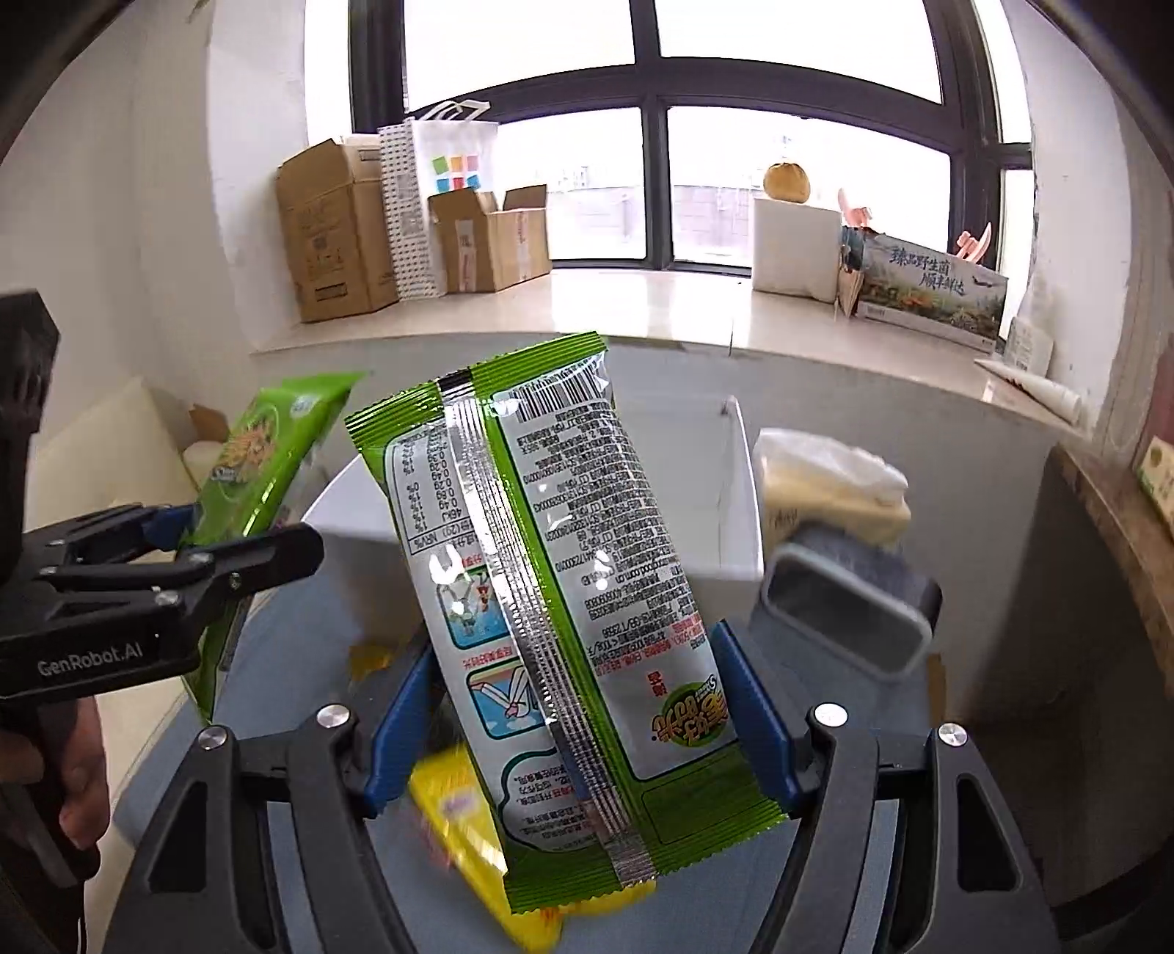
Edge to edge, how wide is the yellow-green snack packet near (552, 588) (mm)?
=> 60
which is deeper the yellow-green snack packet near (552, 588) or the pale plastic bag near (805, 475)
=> pale plastic bag
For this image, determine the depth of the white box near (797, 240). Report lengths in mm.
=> 618
